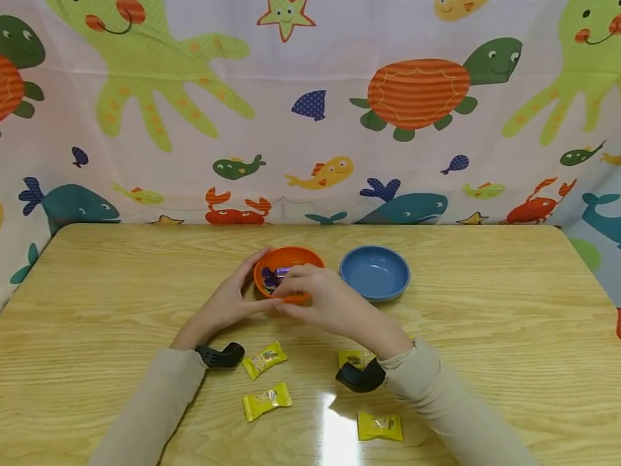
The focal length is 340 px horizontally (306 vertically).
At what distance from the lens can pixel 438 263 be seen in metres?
0.622

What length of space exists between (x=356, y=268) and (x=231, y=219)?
0.273 meters

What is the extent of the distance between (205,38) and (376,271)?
430 mm

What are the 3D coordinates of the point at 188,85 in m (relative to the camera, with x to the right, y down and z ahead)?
(-0.157, -0.211, 0.452)

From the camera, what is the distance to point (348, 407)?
1.491ft

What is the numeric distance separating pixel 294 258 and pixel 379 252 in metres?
0.145

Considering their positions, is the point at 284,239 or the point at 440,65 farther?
the point at 284,239

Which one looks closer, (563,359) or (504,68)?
(504,68)

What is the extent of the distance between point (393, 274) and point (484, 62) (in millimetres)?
362

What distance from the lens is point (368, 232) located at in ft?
2.217

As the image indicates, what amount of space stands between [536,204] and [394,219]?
0.294m

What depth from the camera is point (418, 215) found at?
26.28 inches

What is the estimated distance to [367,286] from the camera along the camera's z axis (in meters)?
0.548

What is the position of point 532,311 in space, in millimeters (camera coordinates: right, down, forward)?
(371, 147, 545)

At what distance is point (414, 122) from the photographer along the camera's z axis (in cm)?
49.5

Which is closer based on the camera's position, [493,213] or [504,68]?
[504,68]

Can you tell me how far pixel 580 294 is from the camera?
560mm

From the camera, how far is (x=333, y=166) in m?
0.554

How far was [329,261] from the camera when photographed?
602 millimetres

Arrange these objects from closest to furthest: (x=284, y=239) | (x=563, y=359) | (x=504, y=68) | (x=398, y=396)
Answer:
(x=398, y=396)
(x=504, y=68)
(x=563, y=359)
(x=284, y=239)

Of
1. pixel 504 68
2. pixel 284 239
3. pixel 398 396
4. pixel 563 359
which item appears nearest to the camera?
pixel 398 396

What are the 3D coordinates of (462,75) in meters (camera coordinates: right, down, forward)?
(0.207, -0.239, 0.447)

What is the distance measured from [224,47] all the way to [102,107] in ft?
0.672
